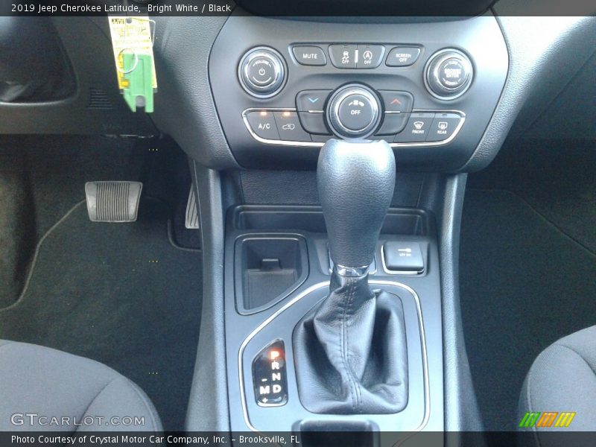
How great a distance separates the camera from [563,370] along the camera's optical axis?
89cm

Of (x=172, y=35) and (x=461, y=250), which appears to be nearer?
(x=172, y=35)

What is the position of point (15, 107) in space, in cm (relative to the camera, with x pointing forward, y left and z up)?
(134, 66, 27)

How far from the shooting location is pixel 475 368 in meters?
1.38

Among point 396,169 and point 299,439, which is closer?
point 299,439

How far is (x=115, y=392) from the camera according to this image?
864 millimetres

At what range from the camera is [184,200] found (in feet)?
5.58

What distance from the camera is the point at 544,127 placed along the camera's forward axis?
4.47ft

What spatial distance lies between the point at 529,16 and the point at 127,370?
114cm

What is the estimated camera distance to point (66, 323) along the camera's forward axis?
1.48 metres

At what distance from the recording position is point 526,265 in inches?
63.3

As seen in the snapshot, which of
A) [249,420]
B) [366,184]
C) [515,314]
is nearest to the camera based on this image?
[366,184]

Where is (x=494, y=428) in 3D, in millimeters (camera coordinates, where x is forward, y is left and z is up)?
(1278, -437, -456)

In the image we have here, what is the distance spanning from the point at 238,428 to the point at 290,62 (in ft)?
1.73

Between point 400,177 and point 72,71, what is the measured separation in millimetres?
742

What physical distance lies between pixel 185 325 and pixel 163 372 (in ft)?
0.44

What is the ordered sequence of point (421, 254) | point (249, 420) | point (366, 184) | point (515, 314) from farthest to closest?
1. point (515, 314)
2. point (421, 254)
3. point (249, 420)
4. point (366, 184)

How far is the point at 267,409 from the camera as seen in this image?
0.82 meters

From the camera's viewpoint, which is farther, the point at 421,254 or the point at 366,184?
the point at 421,254

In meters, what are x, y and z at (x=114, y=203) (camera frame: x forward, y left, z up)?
(1.68, 0.54, 0.06)

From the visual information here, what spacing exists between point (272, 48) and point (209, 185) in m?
0.28

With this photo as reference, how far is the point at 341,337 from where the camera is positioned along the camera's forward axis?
0.81 metres

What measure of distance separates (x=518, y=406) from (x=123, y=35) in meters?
0.81
